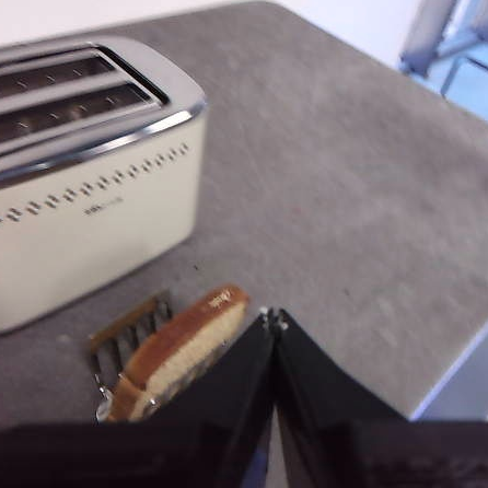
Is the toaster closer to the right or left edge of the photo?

left

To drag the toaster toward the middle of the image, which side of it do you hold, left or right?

right

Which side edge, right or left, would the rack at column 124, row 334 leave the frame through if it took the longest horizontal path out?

right

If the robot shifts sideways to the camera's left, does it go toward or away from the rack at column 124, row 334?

toward

